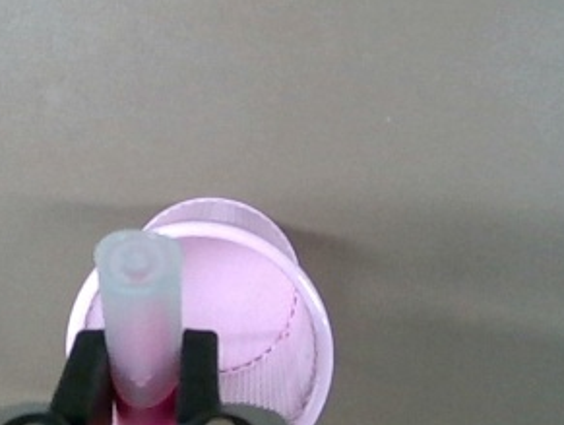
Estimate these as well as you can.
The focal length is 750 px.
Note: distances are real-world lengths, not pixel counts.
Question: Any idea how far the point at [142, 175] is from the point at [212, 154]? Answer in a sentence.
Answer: It comes to 3.4 cm.

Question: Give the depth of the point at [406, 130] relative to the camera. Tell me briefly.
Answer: 34.8 cm from the camera.

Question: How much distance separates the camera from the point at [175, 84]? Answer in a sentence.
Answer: That's 34.0 cm.

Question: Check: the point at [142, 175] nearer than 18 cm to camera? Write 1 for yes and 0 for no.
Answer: 0

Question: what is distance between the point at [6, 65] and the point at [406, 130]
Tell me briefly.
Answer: Close to 18.7 cm.

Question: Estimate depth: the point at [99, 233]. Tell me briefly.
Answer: Around 34.8 cm.

